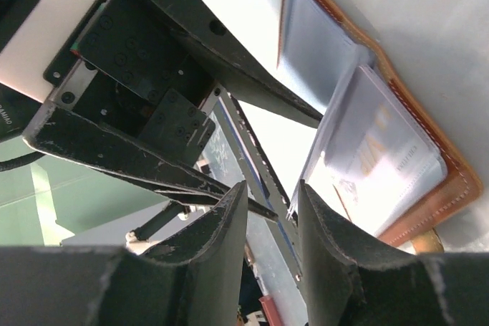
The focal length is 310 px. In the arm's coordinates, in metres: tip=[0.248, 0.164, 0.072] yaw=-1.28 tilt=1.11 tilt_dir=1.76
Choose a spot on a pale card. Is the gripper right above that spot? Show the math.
Pale card: at (381, 150)
Spot straight below the gripper: (358, 154)
Error right in the picture ≈ 0.013 m
Error up in the picture ≈ 0.016 m
Picture right, in the arm's axes = (cos(yaw), sin(yaw)) = (cos(-1.28), sin(-1.28)) = (0.287, -0.958)
Picture up, in the arm's axes = (-sin(yaw), cos(yaw)) = (0.958, 0.287)
Move = error right × picture right + error up × picture up = 0.013 × (0.287, -0.958) + 0.016 × (0.958, 0.287) = (0.019, -0.008) m
Target = tip + move = (0.248, 0.164) + (0.019, -0.008) = (0.267, 0.156) m
Length of the move = √(0.019² + (-0.008)²) = 0.021 m
Lined up (within 0.02 m)? 0.021 ≥ 0.02, so no
